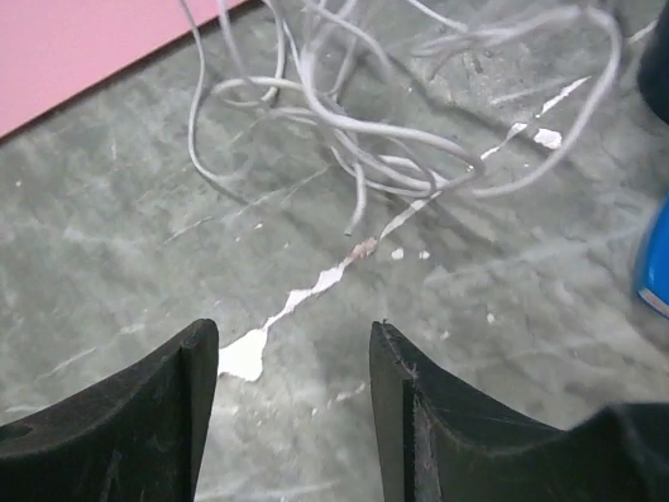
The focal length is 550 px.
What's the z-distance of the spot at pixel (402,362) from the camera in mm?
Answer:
108 mm
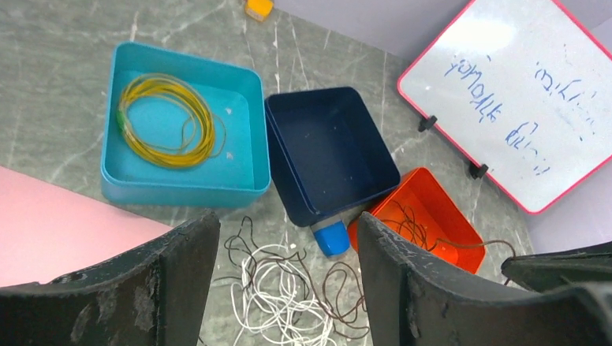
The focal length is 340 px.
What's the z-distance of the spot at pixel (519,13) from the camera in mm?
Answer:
627 mm
